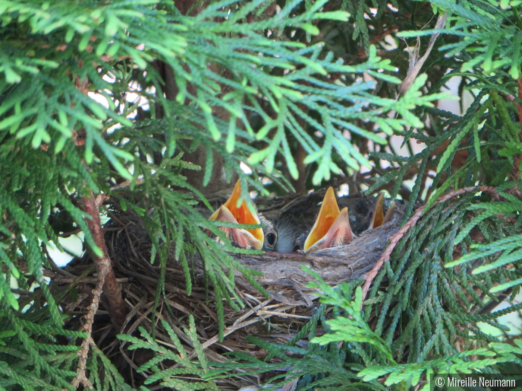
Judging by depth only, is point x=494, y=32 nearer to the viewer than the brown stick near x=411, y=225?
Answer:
yes
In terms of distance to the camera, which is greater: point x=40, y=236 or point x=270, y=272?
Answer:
point x=270, y=272
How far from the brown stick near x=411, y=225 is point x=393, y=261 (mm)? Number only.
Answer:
20
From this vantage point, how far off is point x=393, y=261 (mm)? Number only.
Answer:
348
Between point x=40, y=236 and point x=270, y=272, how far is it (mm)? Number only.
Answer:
151
